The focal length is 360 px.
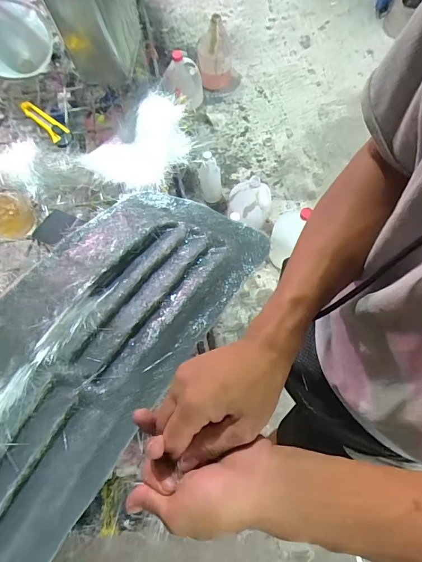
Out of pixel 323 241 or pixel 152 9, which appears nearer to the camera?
pixel 323 241

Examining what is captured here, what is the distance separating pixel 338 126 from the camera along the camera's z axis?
1.567 meters

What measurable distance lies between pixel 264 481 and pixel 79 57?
779 mm

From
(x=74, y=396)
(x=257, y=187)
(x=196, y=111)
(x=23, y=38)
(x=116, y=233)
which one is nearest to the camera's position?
(x=74, y=396)

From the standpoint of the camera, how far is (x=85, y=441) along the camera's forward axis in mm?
451

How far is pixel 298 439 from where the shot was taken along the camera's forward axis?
58.7cm

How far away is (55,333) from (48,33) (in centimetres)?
58.2

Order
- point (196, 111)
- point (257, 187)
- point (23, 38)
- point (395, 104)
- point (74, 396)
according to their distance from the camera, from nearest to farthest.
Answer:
point (395, 104) → point (74, 396) → point (23, 38) → point (257, 187) → point (196, 111)

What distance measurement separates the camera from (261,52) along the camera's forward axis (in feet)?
5.445

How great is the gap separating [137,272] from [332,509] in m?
0.388

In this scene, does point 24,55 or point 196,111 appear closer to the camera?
point 24,55

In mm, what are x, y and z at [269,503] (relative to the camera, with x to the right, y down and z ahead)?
(43, 163, 263)

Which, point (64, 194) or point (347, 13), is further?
point (347, 13)

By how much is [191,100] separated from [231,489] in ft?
4.910

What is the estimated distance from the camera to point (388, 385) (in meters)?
0.338

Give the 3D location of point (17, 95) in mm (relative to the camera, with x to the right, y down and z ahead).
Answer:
(-388, -371, 719)

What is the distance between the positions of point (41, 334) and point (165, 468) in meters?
0.282

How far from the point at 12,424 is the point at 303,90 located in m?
1.713

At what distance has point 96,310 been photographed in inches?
20.07

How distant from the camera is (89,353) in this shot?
489mm

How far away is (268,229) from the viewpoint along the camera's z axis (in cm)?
144.8

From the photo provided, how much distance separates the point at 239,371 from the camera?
11.68 inches

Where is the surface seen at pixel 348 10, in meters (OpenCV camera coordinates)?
(0.672, -1.324, 1.758)
